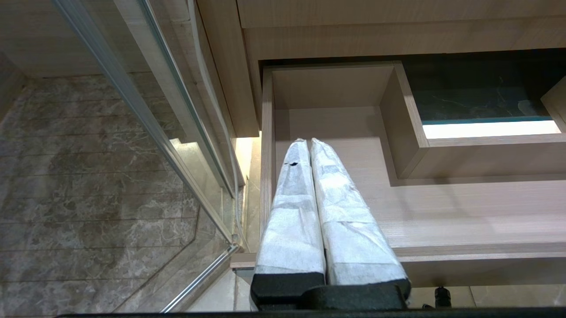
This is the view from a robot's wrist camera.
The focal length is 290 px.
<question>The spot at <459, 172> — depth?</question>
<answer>Roughly 55.7 centimetres</answer>
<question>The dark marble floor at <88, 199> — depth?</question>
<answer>Roughly 79.2 centimetres</answer>
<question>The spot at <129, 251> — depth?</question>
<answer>Roughly 71.5 centimetres</answer>
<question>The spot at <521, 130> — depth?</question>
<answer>Roughly 64.4 centimetres</answer>
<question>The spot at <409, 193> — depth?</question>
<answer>Roughly 55.4 centimetres</answer>
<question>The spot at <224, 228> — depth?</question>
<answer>Roughly 64.5 centimetres</answer>
